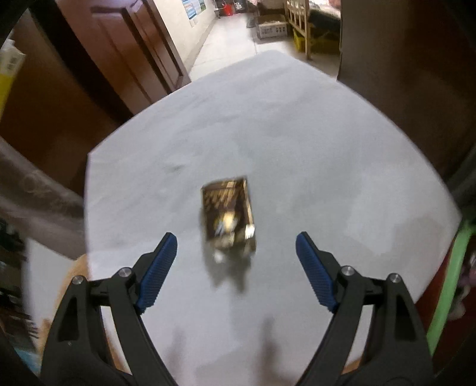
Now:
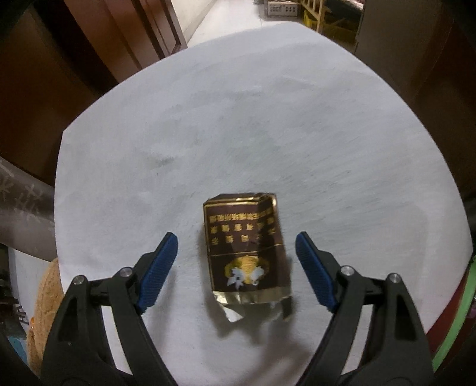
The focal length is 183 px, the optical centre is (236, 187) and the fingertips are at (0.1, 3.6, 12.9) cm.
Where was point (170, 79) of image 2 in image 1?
[178, 109]
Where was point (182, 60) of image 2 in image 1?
[185, 94]
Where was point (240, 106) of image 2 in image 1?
[232, 125]
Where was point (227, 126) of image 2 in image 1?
[222, 140]
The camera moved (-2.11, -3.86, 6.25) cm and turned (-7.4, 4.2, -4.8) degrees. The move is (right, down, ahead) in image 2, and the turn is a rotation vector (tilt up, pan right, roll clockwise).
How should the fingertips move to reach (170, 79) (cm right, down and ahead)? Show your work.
In image 1: (178, 109)
Lens distortion: too large to triangulate
Depth by eye ≈ 20.8 cm
Right of the camera ≈ -9.1 cm
Down from the camera ≈ -14.9 cm
Offset = (right, down, depth) - fingertips = (-9.1, -14.9, 20.8) - (0.1, 3.6, 12.9) = (-9.2, -18.5, 7.9) cm
Between the fingers? no
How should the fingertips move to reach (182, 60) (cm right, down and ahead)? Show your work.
In image 1: (185, 94)
Lens distortion: too large to triangulate
Depth by eye ≈ 22.3 cm
Right of the camera ≈ -8.4 cm
Down from the camera ≈ -19.6 cm
Offset = (right, down, depth) - fingertips = (-8.4, -19.6, 22.3) - (0.1, 3.6, 12.9) = (-8.5, -23.2, 9.4) cm
Between the fingers? no
